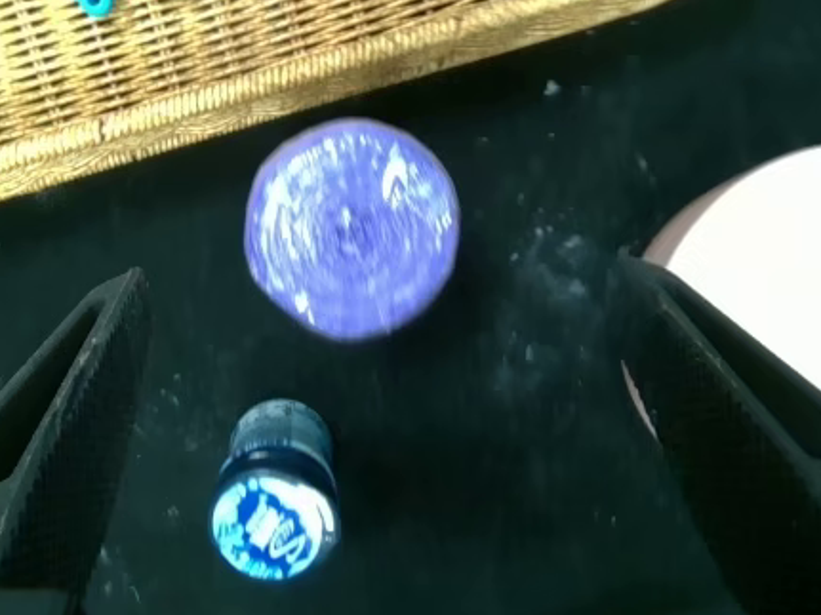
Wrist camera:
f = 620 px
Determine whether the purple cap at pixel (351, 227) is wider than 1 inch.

yes

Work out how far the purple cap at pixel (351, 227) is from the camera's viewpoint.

approximately 178 millimeters

